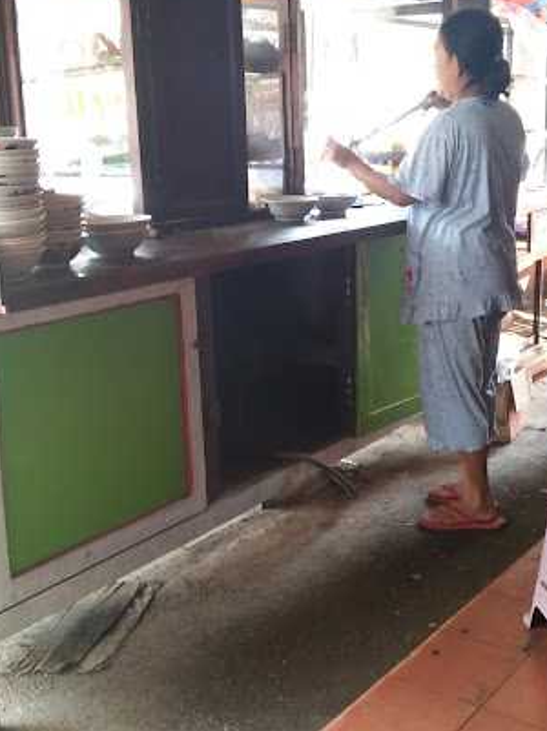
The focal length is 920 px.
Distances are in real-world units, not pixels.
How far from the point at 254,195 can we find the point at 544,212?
2.50 metres

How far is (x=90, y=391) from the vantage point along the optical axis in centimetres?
241

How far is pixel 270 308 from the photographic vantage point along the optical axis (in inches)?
147

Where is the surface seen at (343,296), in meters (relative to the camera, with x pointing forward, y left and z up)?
(3.53, -0.27, 0.27)

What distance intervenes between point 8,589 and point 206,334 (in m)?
0.91

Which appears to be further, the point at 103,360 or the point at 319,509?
the point at 319,509

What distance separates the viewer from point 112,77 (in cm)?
306

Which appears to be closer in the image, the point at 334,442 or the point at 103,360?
the point at 103,360

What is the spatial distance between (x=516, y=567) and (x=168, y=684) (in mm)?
1063

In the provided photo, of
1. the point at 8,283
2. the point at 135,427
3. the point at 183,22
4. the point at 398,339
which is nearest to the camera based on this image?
the point at 8,283

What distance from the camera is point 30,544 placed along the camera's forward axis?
7.66 ft

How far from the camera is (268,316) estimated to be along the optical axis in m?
3.73

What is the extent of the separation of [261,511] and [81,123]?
62.1 inches

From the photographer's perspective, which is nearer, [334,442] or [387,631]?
[387,631]

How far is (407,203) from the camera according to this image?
2.95 m

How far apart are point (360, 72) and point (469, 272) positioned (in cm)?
351

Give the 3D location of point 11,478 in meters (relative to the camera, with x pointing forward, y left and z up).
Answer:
(2.27, 0.62, -0.27)

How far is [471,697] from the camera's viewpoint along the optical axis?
2.22 m

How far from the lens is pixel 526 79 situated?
695 centimetres

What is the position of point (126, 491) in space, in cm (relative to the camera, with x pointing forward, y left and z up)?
(257, 40, -34)

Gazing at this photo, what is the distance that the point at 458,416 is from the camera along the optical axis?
3.08 metres

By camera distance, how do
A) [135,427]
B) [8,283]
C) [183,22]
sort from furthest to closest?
1. [183,22]
2. [135,427]
3. [8,283]

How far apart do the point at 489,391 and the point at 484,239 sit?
54 centimetres
